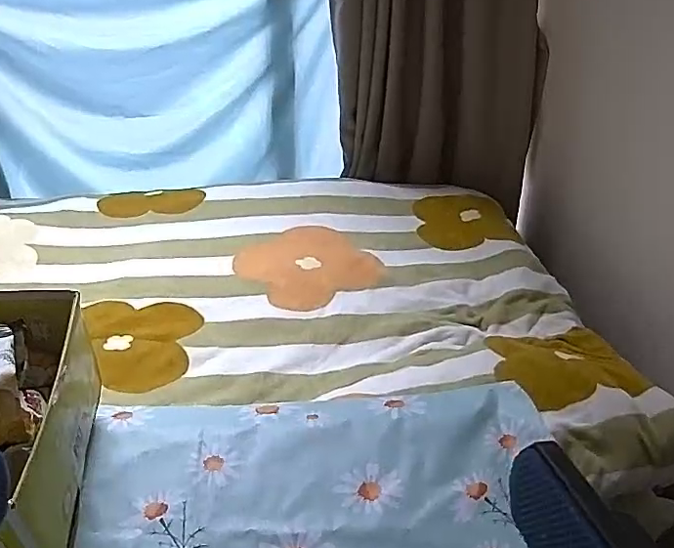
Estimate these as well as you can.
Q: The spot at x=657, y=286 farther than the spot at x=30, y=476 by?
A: 63.6 cm.
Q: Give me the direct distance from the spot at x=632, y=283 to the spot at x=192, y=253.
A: 88.7 cm.
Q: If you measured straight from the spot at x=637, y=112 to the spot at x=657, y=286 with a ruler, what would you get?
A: 32.3 cm.
